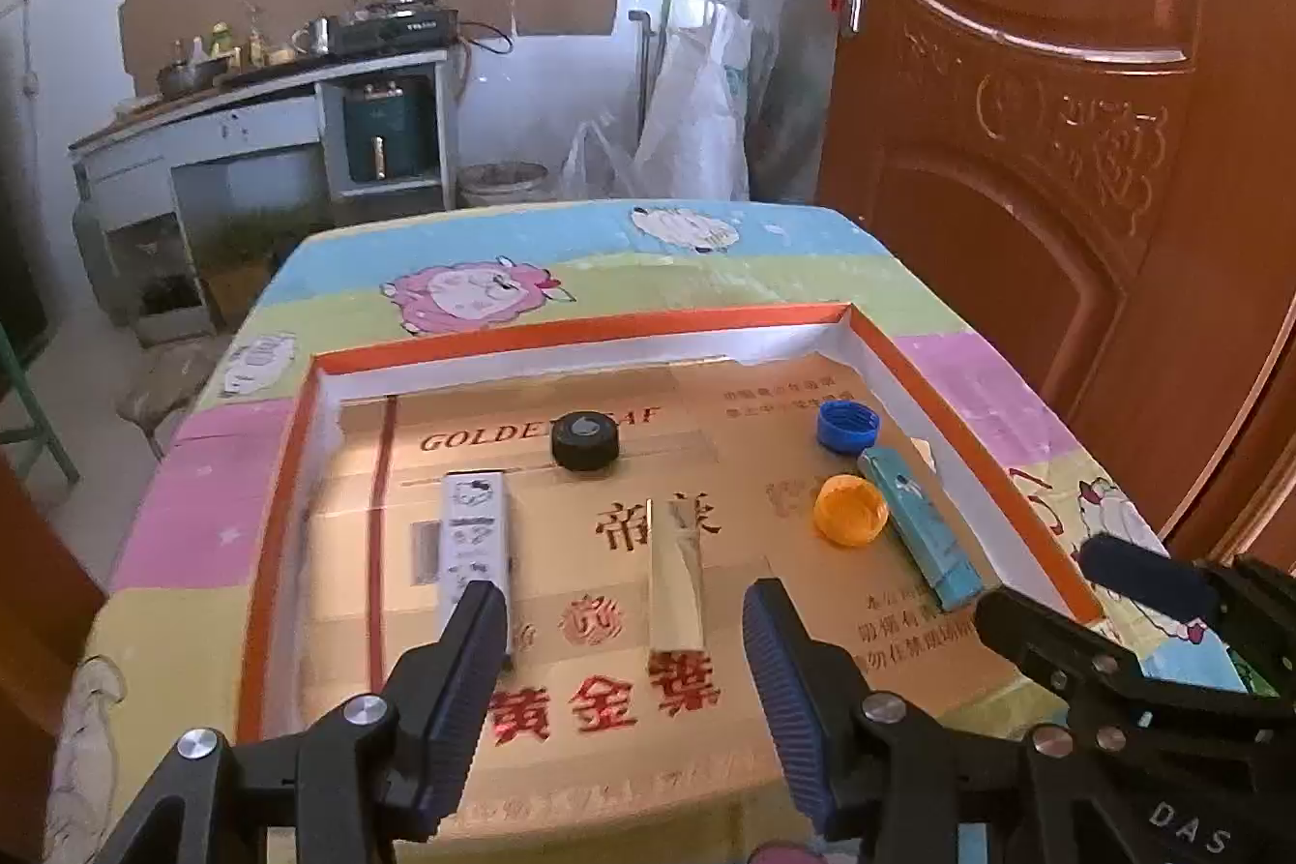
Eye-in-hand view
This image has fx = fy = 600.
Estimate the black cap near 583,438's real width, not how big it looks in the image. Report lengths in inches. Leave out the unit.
1.1

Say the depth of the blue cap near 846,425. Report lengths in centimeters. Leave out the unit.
26.5

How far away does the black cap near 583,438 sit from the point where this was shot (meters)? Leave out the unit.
0.247

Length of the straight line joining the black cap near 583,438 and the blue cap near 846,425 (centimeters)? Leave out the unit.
12.2

